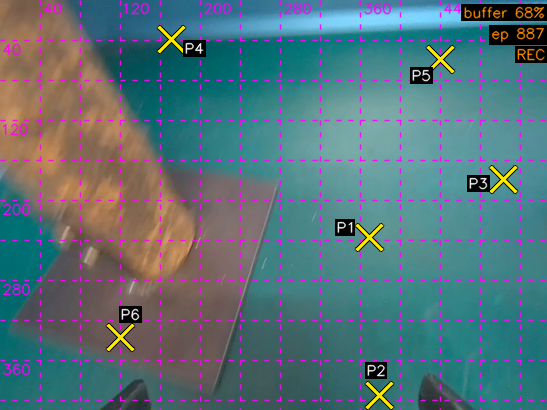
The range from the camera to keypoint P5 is 290mm.
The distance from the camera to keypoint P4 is 349mm.
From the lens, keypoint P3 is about 201mm away.
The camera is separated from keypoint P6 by 162mm.
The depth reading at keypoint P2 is 136mm.
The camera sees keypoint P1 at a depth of 185mm.
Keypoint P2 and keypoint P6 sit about 153mm from each other.
